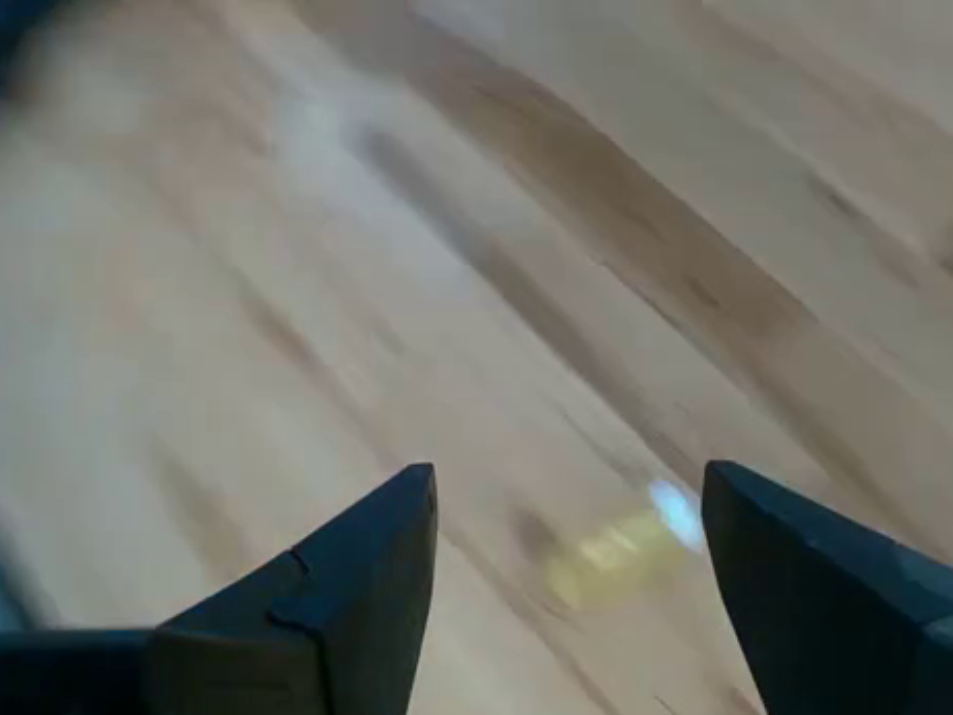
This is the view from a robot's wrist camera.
1. How far does the TCP still need to travel forward to reach the level of the yellow bottle in cm?
14.9 centimetres
2. lateral/vertical alignment correction for the yellow bottle
[cm]
3.3 centimetres to the right, then 11.8 centimetres down
